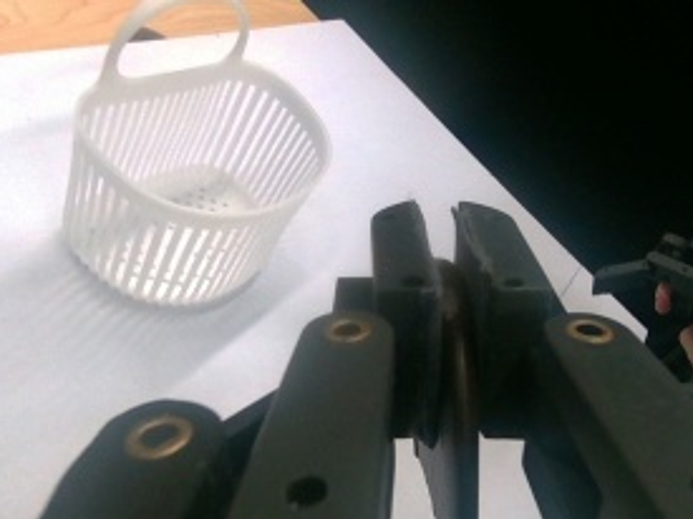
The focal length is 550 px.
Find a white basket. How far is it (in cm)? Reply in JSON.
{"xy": [202, 157], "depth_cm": 36.5}
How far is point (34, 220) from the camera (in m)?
0.298
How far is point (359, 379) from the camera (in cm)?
7.1
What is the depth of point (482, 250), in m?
0.097
